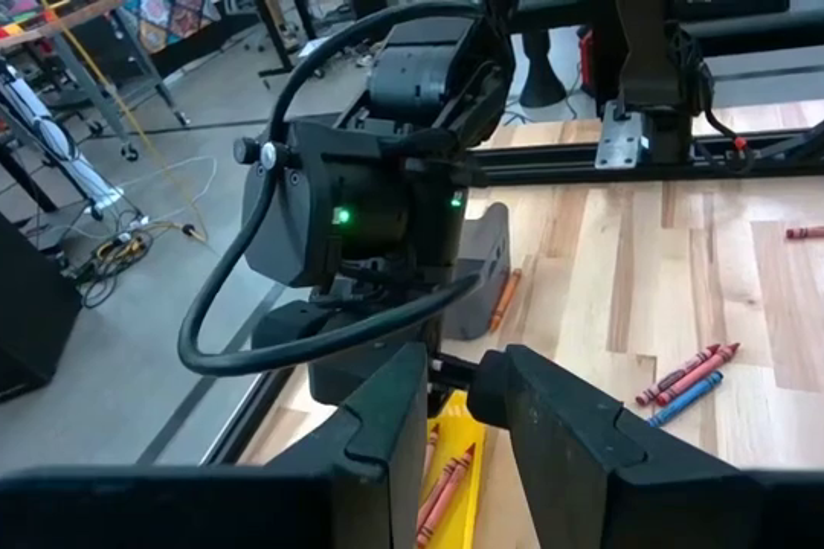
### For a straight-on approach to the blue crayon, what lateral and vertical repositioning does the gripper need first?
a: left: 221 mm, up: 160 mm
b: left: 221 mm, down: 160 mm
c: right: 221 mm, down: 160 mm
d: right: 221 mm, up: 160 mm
c

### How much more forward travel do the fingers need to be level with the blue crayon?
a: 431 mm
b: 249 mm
b

